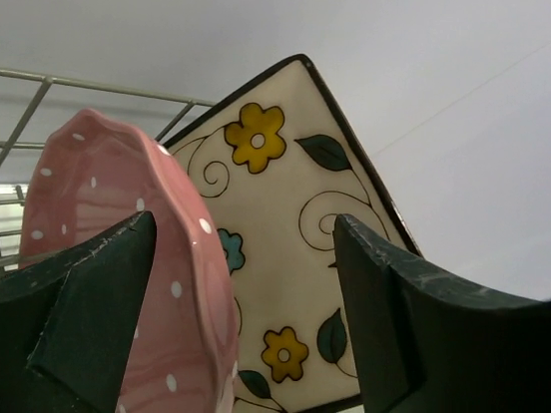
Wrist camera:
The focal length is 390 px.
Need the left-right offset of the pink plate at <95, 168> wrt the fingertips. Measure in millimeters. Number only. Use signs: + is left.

76

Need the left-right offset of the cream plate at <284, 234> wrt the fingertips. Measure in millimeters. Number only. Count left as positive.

-24

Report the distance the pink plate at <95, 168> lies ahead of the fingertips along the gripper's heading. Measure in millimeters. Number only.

46

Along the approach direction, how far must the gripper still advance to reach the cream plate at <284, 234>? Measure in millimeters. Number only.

56

